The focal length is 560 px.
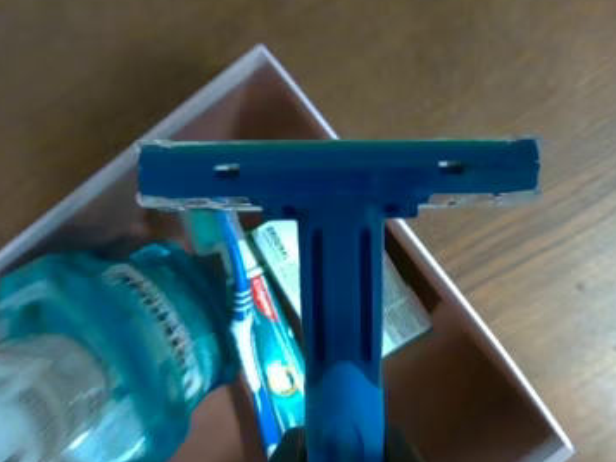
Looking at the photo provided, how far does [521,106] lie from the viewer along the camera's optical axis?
29.0cm

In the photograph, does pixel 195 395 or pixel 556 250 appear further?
pixel 556 250

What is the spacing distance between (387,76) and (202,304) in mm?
150

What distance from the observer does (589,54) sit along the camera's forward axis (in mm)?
288

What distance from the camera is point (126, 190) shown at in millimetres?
248

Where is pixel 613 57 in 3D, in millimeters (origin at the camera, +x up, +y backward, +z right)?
(92, -287, 161)

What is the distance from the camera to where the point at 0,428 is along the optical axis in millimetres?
130

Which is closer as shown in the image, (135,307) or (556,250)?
(135,307)

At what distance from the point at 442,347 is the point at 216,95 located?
0.172 metres

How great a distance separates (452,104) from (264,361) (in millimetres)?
165

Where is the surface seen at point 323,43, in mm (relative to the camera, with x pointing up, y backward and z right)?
(98, -299, 9)

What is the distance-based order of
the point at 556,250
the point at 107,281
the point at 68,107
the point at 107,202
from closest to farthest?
1. the point at 107,281
2. the point at 107,202
3. the point at 556,250
4. the point at 68,107

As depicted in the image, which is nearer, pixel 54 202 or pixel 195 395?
pixel 195 395

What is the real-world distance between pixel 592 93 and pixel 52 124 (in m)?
0.287

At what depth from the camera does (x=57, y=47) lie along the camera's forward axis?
0.311 meters

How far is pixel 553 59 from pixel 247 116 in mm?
163

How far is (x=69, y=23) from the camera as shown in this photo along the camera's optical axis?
0.311m

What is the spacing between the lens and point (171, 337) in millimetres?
214

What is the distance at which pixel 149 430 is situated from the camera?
0.174 m

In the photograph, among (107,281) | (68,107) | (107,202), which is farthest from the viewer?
(68,107)

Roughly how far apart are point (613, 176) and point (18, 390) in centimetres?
28.4

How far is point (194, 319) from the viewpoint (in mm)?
248

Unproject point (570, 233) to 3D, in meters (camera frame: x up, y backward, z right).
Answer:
(-0.001, -0.288, 0.140)
